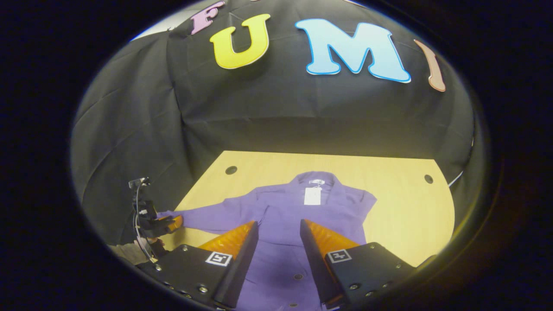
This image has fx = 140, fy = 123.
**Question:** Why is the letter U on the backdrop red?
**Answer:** The letter U is actually yellow, not red.

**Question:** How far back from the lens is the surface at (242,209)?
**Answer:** 15.6 inches from the camera.

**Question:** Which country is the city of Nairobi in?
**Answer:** Nairobi is in Kenya.

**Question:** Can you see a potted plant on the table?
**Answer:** No, there isn't one.

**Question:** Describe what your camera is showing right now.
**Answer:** A long-sleeved purple garment is lying on a light wooden table, with your gripper's orange and black fingers reaching in from the bottom. Another gripper is at the left by one sleeve. Behind the table hangs dark fabric decorated with large colorful letters.

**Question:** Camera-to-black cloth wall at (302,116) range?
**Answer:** 20.0 inches.

